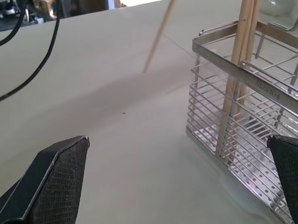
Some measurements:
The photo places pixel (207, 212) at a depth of 26.3cm.
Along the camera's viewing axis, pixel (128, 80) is 45.7cm out.
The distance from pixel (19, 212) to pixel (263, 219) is 26.3cm.
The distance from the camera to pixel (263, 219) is 25.7cm.
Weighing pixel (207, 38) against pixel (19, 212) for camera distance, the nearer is pixel (19, 212).
